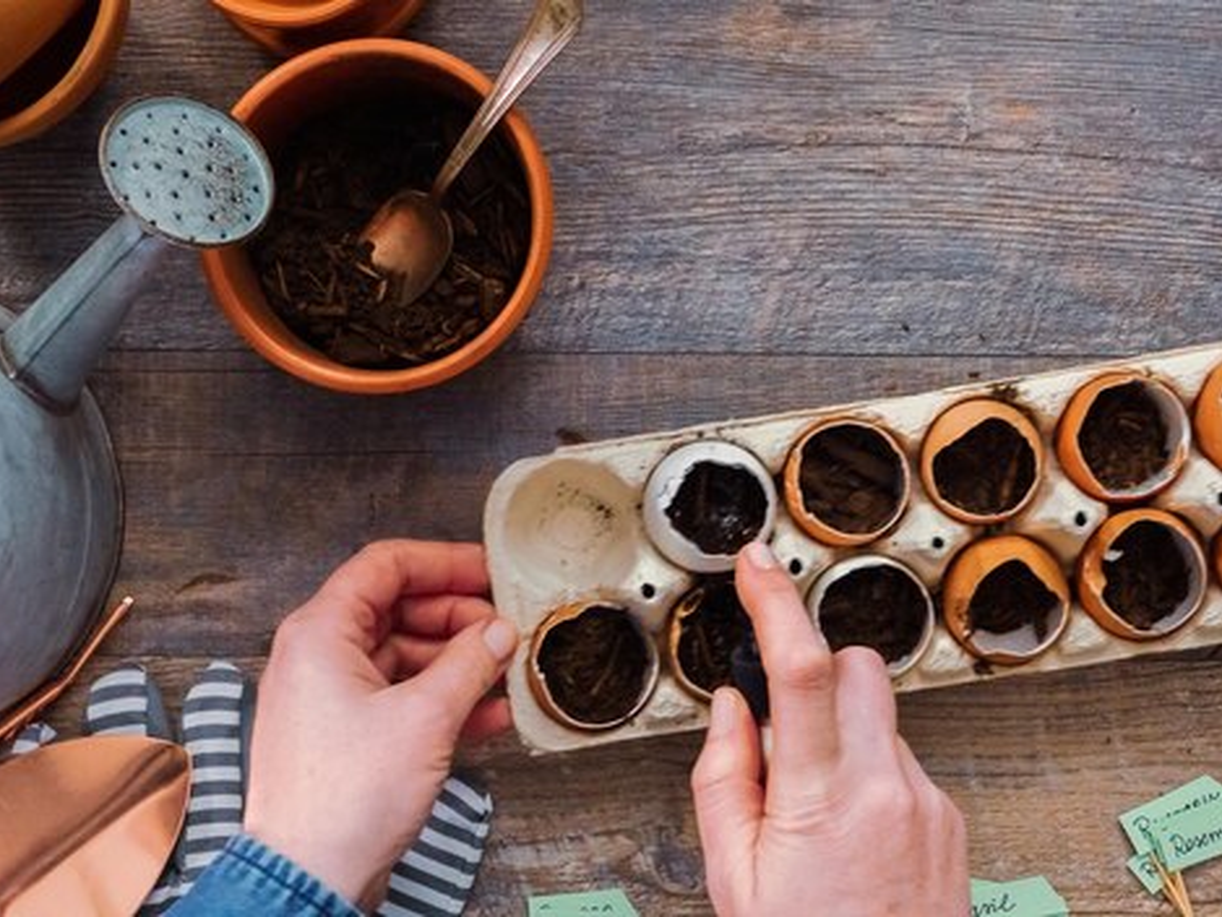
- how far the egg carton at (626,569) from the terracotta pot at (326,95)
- 19.1 centimetres
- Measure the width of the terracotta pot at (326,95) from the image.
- About 11.7 centimetres, judging by the image.
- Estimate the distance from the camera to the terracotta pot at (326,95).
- The camera is 71.9 centimetres from the terracotta pot at (326,95).
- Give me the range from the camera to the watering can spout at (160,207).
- Around 63.4 centimetres.
